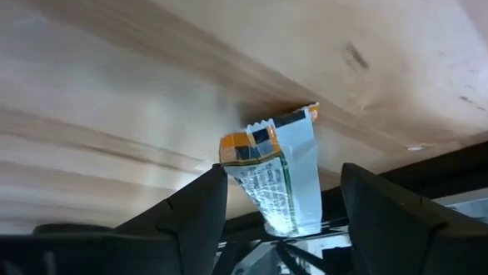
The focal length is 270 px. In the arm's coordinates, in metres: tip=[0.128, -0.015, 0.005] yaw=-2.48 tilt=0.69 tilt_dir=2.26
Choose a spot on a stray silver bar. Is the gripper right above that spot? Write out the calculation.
Stray silver bar: pixel (276, 177)
Going straight down, the gripper lands at: (291, 177)
Error right in the image: about -0.006 m
Error up in the image: about 0.004 m
Image right, in the arm's axes = (cos(yaw), sin(yaw)) = (cos(-2.48), sin(-2.48)) = (-0.789, -0.614)
Image up, in the arm's axes = (-sin(yaw), cos(yaw)) = (0.614, -0.789)
Move = error right * image right + error up * image up = -0.006 * (-0.789, -0.614) + 0.004 * (0.614, -0.789) = (0.007, 0.001) m
Goal = tip + move = (0.128, -0.015) + (0.007, 0.001) = (0.135, -0.014) m
Length of the move = sqrt(0.007^2 + 0.001^2) = 0.007 m
Lined up (within 0.02 m)? 0.007 < 0.02, so yes
